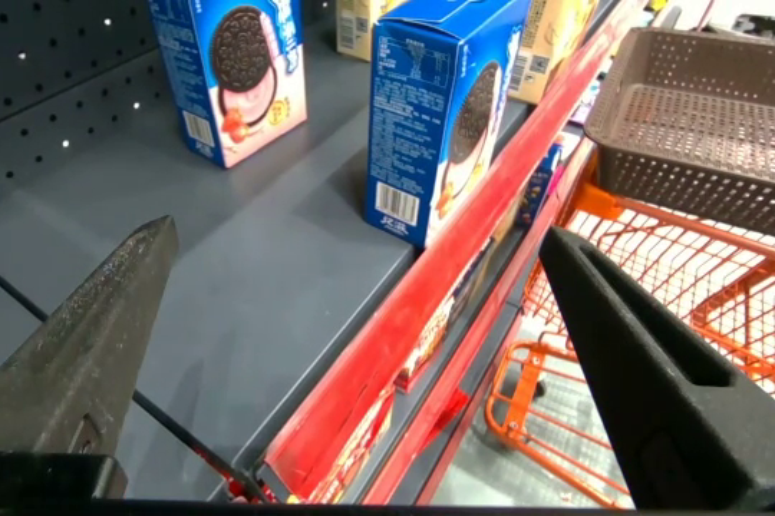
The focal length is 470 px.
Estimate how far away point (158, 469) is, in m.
0.213
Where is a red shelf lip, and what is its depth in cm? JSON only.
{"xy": [313, 436], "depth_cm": 23.6}
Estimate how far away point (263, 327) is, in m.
0.260
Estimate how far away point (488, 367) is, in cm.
111.7
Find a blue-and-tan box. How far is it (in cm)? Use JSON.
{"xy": [230, 40], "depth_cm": 30.9}
